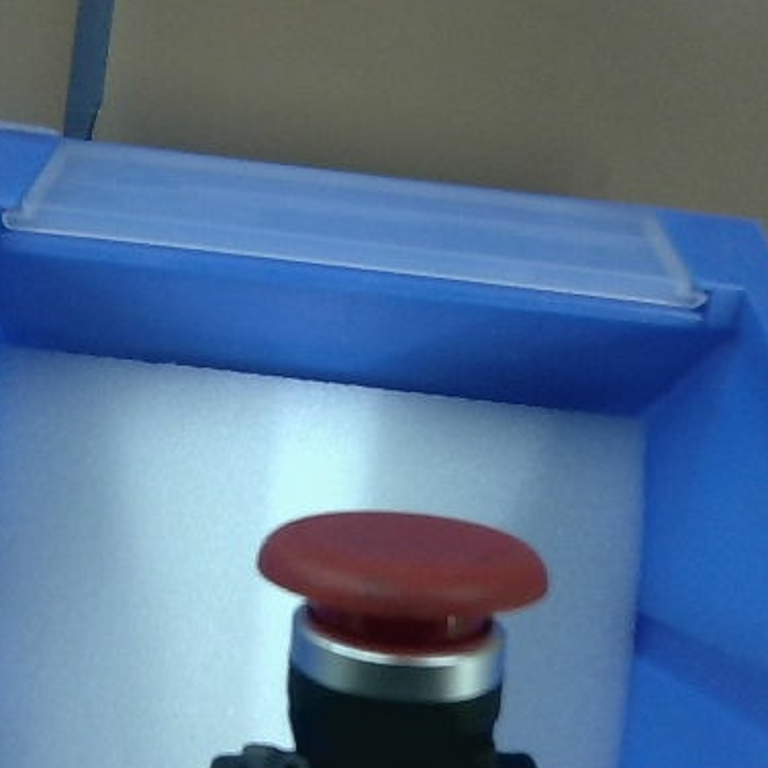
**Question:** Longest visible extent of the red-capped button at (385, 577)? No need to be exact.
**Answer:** 4 cm

